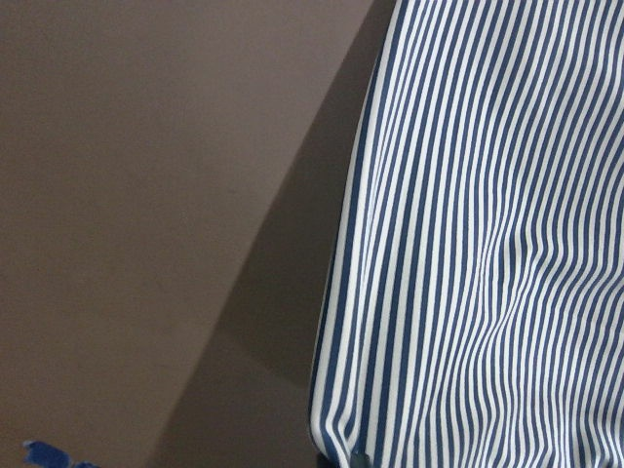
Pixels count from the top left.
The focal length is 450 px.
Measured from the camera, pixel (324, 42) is 231 mm away.
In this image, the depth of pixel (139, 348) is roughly 215 mm.
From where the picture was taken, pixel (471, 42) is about 242 mm away.
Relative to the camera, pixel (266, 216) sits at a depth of 225 mm.
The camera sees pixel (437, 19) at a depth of 238 mm.
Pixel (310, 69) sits 230 mm from the camera.
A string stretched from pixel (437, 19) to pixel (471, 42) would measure 22 mm.
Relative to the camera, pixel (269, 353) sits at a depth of 225 mm.
